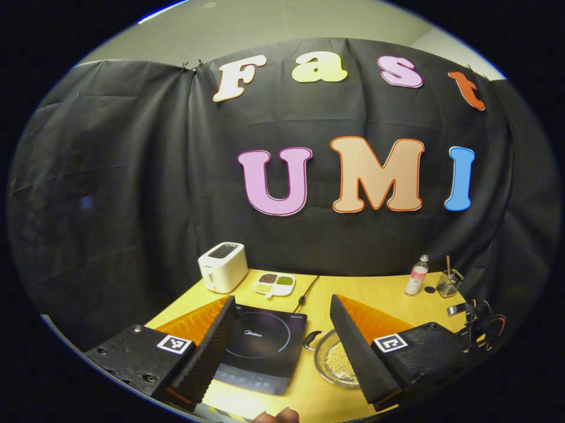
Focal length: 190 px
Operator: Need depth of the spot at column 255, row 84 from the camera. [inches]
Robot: 22.4 inches
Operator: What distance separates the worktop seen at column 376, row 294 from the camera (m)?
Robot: 0.526 meters
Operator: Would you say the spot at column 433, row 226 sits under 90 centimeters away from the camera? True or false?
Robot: True
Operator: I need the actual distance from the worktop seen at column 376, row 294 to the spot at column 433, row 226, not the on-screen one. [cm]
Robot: 35.0 centimeters
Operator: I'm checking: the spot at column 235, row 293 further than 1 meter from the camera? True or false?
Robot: False
